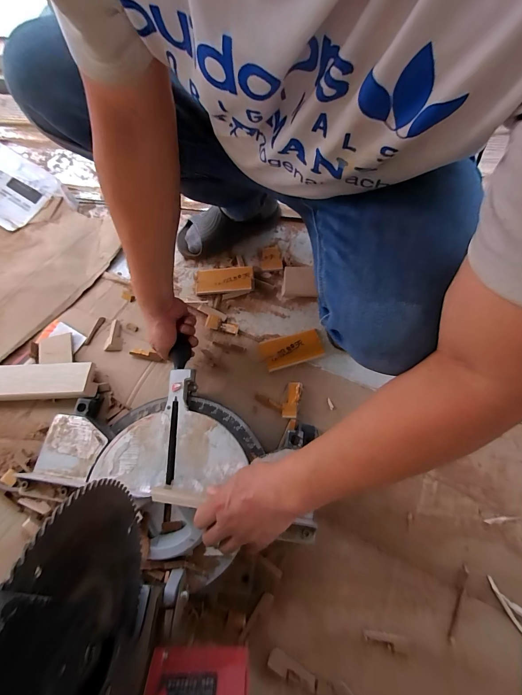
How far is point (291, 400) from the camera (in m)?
0.58
